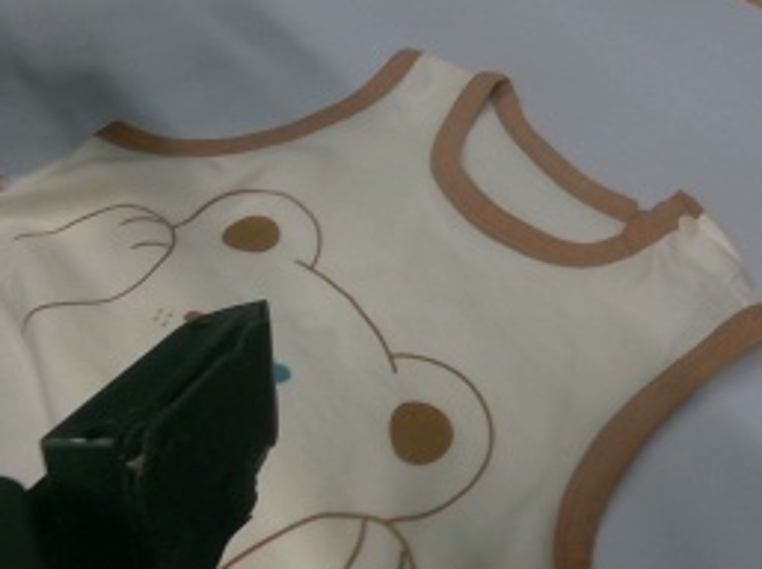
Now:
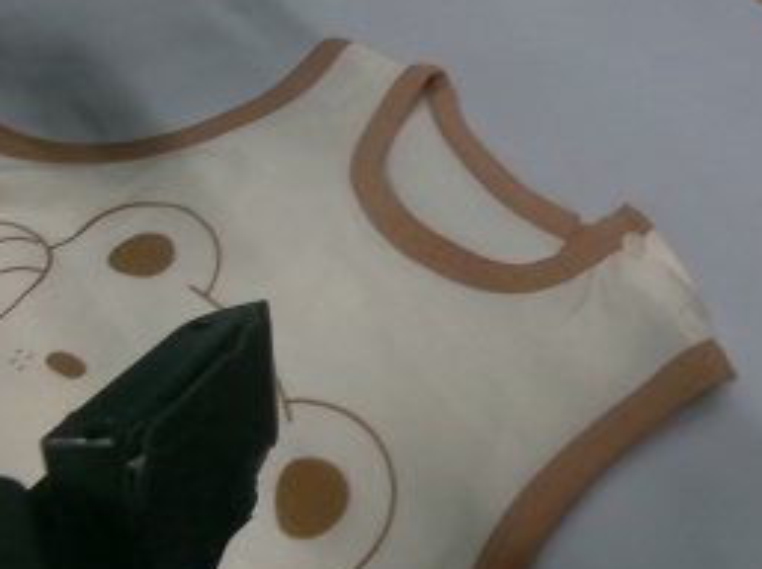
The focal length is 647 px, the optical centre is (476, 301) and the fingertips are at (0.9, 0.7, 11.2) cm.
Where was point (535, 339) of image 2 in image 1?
[605, 305]
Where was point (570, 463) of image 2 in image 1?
[643, 406]
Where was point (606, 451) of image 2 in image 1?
[673, 397]
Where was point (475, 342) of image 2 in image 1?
[553, 307]
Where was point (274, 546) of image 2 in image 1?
[394, 470]
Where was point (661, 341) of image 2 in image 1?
[717, 305]
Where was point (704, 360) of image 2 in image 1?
[753, 322]
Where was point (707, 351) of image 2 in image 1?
[756, 314]
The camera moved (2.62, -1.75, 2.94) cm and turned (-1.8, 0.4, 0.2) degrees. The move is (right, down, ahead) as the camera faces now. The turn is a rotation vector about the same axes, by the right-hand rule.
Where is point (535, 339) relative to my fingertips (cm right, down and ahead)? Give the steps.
Same point in image 1: (605, 305)
Lens distortion: small
Without the rotation = (605, 305) rotated by (1.8, -0.4, -0.2) degrees = (600, 284)
Parallax in x = 600 − 535 = 65 px
Pixels from centre = 600 − 476 = 124 px
Depth = (focal length × move right − pixels from centre × move ahead) / parallax = (647 × 2.62 − 124 × 2.94) / 65 = (1695.14 − 364.56) / 65 = 1330.58 / 65 = 20.5 cm
Right of the camera = (x − centre x) × depth / focal length = (535 − 476) × 20.5 / 647 = 1.9 cm
Down from the camera = (y − centre y) × depth / focal length = (339 − 301) × 20.5 / 647 = 1.2 cm
Offset = (right, down, depth) − fingertips = (1.9, 1.2, 20.5) − (0.9, 0.7, 11.2) = (1.0, 0.5, 9.3) cm
If I closed now, would that point be between the fingertips? no
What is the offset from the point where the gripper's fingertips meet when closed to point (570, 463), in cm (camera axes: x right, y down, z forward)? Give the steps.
Same point in image 1: (643, 406)
Lens distortion: small
Without the rotation = (643, 406) rotated by (1.8, -0.4, -0.2) degrees = (638, 384)
Parallax in y = 384 − 463 = -79 px
Pixels from centre = 384 − 301 = 83 px
Depth = (focal length × move down − pixels from centre × move ahead) / parallax = (647 × (-1.75) − 83 × 2.94) / (-79) = (-1132.25 − 244.02) / (-79) = -1376.27 / (-79) = 17.4 cm
Right of the camera = (x − centre x) × depth / focal length = (570 − 476) × 17.4 / 647 = 2.5 cm
Down from the camera = (y − centre y) × depth / focal length = (463 − 301) × 17.4 / 647 = 4.4 cm
Offset = (right, down, depth) − fingertips = (2.5, 4.4, 17.4) − (0.9, 0.7, 11.2) = (1.6, 3.7, 6.2) cm
If I closed now, would that point be between the fingertips? no
